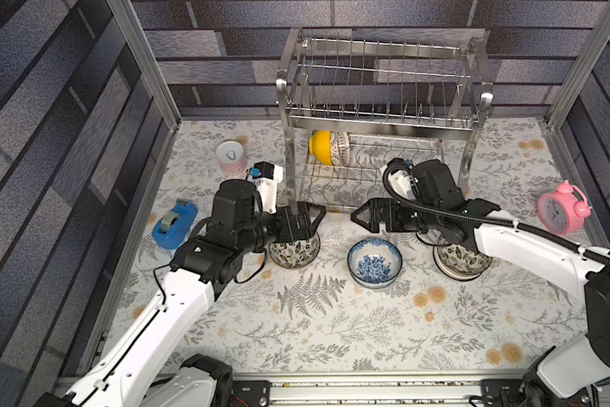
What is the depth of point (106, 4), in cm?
93.7
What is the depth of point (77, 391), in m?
0.412
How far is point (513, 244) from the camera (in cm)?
56.1
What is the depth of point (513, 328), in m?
0.846
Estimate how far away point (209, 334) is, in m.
0.836
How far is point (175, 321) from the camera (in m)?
0.486
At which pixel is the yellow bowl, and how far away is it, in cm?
(320, 143), 102.8 cm
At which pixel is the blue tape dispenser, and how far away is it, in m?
(176, 224), 0.960 m
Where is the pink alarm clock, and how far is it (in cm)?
(564, 210), 91.8 cm
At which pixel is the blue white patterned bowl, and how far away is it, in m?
(373, 263), 0.905 m
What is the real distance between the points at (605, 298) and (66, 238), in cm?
91.4
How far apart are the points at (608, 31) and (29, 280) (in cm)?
137.1
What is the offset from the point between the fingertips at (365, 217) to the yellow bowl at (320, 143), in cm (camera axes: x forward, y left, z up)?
17.7, 10.6, 16.4
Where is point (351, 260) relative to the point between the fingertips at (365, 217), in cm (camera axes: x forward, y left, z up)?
3.3, 2.9, -9.9
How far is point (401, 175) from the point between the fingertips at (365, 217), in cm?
12.9
